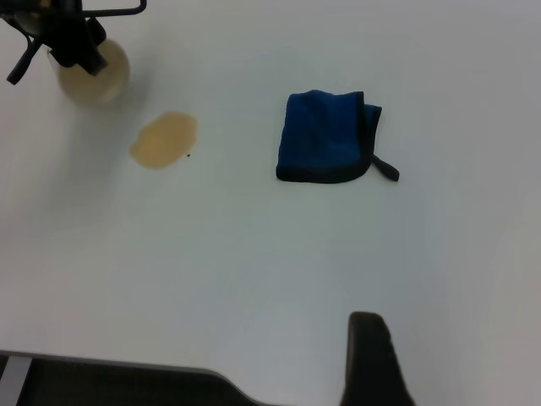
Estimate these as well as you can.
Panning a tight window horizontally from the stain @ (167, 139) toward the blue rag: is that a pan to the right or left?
right
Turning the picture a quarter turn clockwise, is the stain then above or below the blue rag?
above
